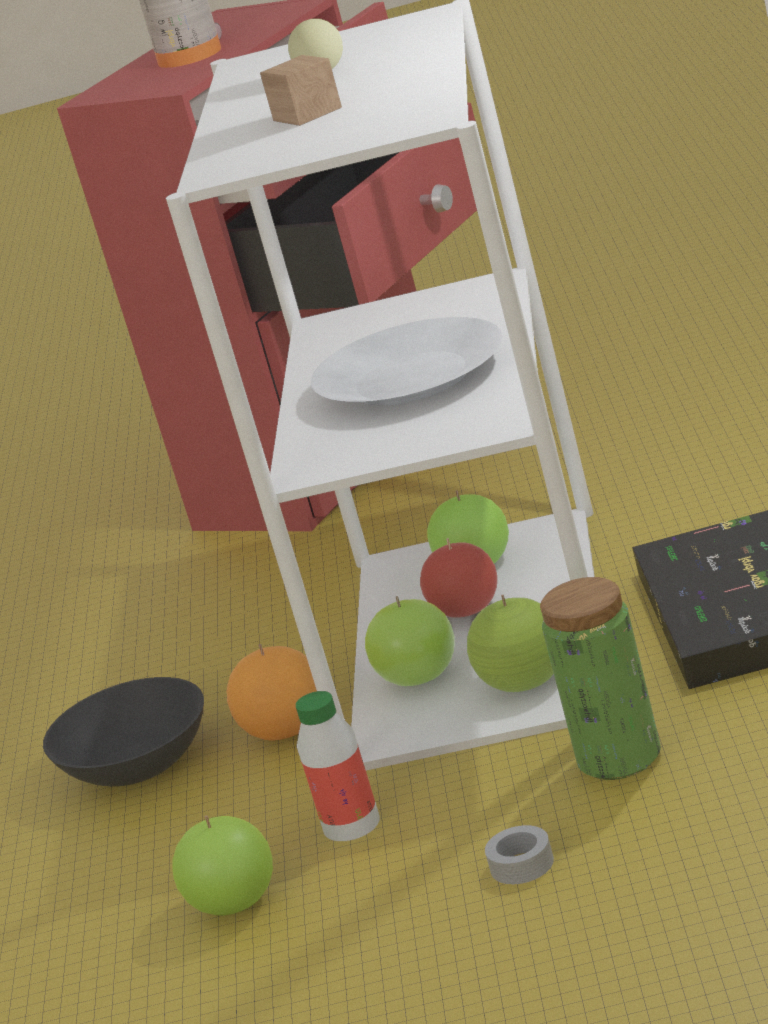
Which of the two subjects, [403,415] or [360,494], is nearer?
[403,415]

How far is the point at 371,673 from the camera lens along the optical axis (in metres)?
2.136

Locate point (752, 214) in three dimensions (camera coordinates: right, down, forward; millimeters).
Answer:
(457, -369, 2979)

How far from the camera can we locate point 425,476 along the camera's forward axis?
8.247 ft

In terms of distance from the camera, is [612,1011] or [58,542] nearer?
[612,1011]

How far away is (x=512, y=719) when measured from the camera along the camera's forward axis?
2000 millimetres

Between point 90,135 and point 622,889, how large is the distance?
0.988m

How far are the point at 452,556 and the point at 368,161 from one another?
57.5 cm

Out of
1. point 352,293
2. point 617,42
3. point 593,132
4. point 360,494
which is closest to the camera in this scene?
point 352,293

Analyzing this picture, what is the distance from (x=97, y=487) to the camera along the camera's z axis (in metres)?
2.719

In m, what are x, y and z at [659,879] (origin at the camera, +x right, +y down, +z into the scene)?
(0.201, 0.268, 1.755)

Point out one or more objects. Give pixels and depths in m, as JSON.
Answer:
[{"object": "plate", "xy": [407, 361], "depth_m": 2.073}]

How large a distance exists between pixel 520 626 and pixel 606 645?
0.563 ft

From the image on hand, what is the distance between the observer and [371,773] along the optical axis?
6.547 ft

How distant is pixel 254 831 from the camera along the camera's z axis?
1.847 metres

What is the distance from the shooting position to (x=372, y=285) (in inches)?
90.84

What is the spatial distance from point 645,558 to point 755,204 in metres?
0.988

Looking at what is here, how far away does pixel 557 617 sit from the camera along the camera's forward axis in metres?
1.834
